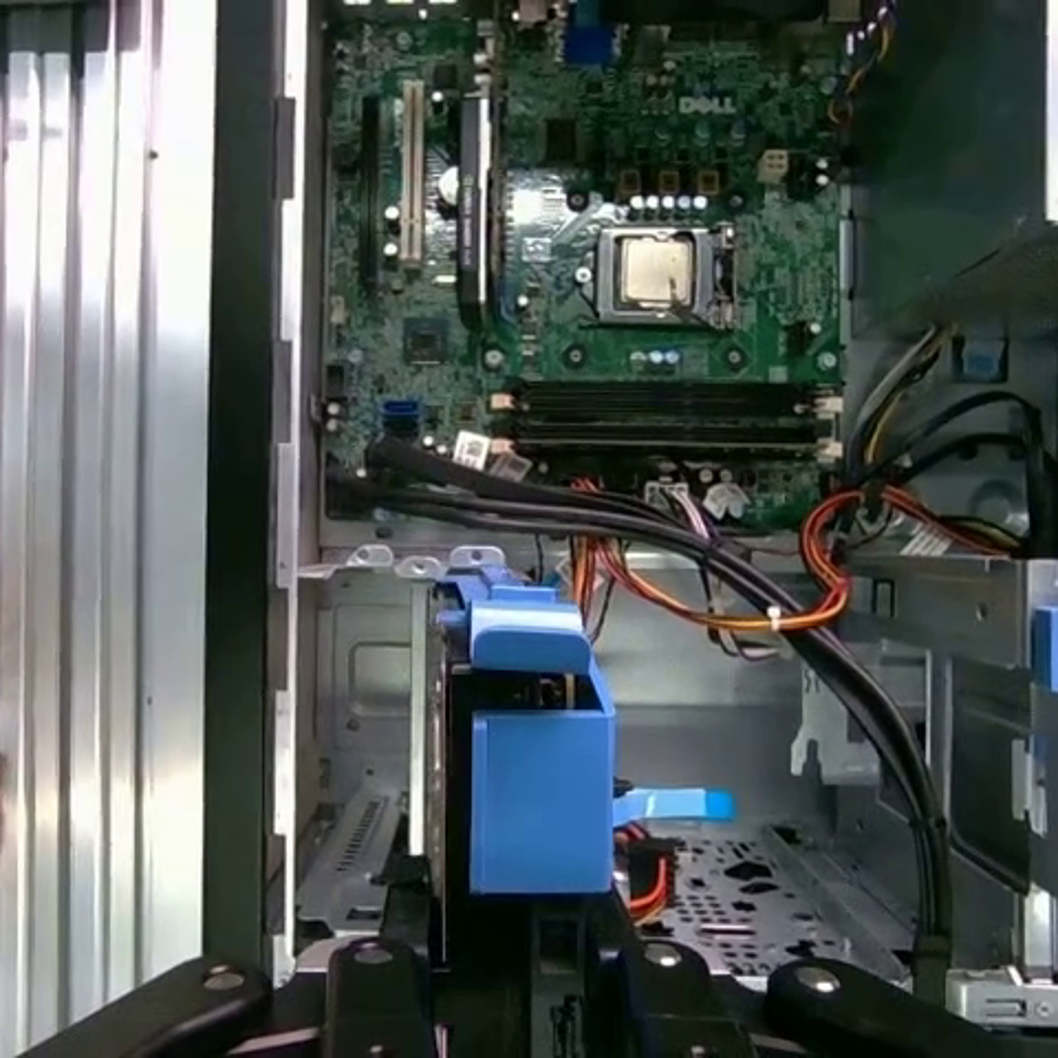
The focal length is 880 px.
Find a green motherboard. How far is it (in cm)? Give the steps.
Pixel: (583, 219)
Edges: (327, 260), (838, 280)
Apparent size = √((838 - 327)² + (280 - 260)²) = 511 px
Actual size ≈ 24.2 cm
Depth = focal length · actual size / apparent size = 880 · 24.2 / 511 = 41.7 cm
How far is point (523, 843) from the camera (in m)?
0.121
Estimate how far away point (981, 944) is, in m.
0.281
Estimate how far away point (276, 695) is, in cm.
26.6
